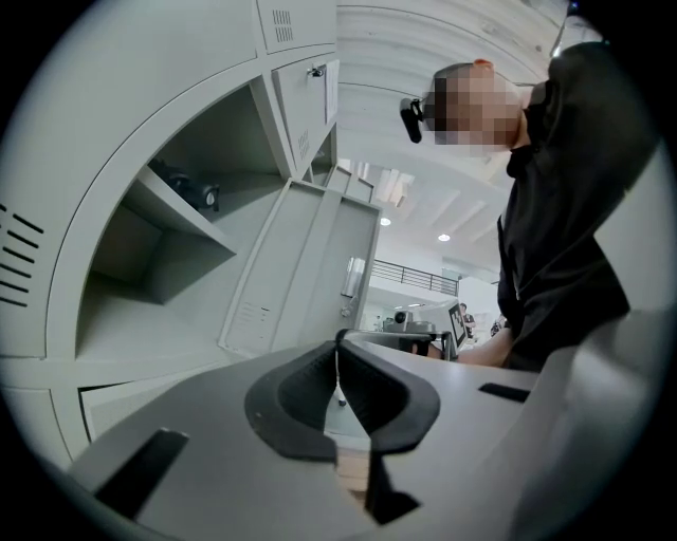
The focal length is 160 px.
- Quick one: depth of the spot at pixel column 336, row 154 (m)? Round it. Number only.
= 0.73
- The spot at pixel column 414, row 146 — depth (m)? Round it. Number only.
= 1.34
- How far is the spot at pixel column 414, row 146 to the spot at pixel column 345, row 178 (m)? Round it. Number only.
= 1.22
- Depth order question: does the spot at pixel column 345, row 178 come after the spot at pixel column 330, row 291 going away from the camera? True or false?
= True.
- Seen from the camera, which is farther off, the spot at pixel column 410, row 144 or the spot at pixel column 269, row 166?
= spot at pixel column 410, row 144
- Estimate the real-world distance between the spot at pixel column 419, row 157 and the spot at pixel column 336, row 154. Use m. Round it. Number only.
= 1.18
